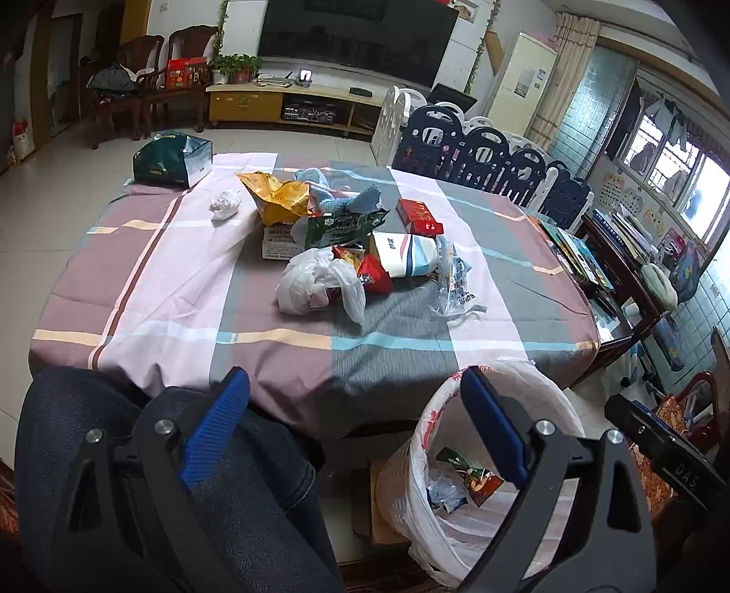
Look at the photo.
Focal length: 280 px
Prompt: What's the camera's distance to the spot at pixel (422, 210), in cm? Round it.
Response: It's about 50 centimetres away.

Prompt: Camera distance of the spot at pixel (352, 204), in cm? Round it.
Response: Close to 34 centimetres.

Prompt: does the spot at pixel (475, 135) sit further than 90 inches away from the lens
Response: no

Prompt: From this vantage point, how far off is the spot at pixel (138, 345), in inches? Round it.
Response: It's about 8 inches away.

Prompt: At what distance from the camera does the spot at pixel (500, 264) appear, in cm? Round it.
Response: The camera is 48 centimetres from the spot at pixel (500, 264).

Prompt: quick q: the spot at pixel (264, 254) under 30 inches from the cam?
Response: yes

